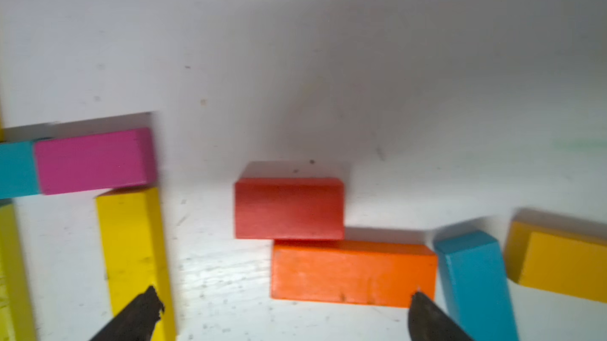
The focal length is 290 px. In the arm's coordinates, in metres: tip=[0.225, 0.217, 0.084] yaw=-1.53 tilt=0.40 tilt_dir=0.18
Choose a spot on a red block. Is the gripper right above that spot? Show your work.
Red block: at (289, 208)
Where the gripper would land: (282, 237)
Offset right in the picture ≈ 0.004 m
Offset up in the picture ≈ 0.015 m
Picture right, in the arm's axes = (cos(yaw), sin(yaw)) = (cos(-1.53), sin(-1.53)) = (0.041, -0.999)
Picture up, in the arm's axes = (-sin(yaw), cos(yaw)) = (0.999, 0.041)
Move = offset right · picture right + offset up · picture up = 0.004 · (0.041, -0.999) + 0.015 · (0.999, 0.041) = (0.015, -0.003) m
Target = tip + move = (0.225, 0.217) + (0.015, -0.003) = (0.240, 0.214) m
Length of the move = √(0.015² + (-0.003)²) = 0.015 m
Lined up (within 0.02 m)? 0.015 < 0.02, so yes
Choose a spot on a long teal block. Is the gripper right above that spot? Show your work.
Long teal block: at (472, 276)
Where the gripper would land: (282, 237)
Offset right in the picture ≈ 0.103 m
Offset up in the picture ≈ -0.019 m
Picture right, in the arm's axes = (cos(yaw), sin(yaw)) = (cos(-1.53), sin(-1.53)) = (0.041, -0.999)
Picture up, in the arm's axes = (-sin(yaw), cos(yaw)) = (0.999, 0.041)
Move = offset right · picture right + offset up · picture up = 0.103 · (0.041, -0.999) + (-0.019) · (0.999, 0.041) = (-0.015, -0.104) m
Target = tip + move = (0.225, 0.217) + (-0.015, -0.104) = (0.210, 0.113) m
Length of the move = √((-0.015)² + (-0.104)²) = 0.105 m
Lined up (within 0.02 m)? 0.105 ≥ 0.02, so no
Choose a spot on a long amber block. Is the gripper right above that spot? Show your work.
Long amber block: at (595, 272)
Where the gripper would land: (282, 237)
Offset right in the picture ≈ 0.166 m
Offset up in the picture ≈ -0.014 m
Picture right, in the arm's axes = (cos(yaw), sin(yaw)) = (cos(-1.53), sin(-1.53)) = (0.041, -0.999)
Picture up, in the arm's axes = (-sin(yaw), cos(yaw)) = (0.999, 0.041)
Move = offset right · picture right + offset up · picture up = 0.166 · (0.041, -0.999) + (-0.014) · (0.999, 0.041) = (-0.007, -0.166) m
Target = tip + move = (0.225, 0.217) + (-0.007, -0.166) = (0.218, 0.051) m
Length of the move = √((-0.007)² + (-0.166)²) = 0.166 m
Lined up (within 0.02 m)? 0.166 ≥ 0.02, so no
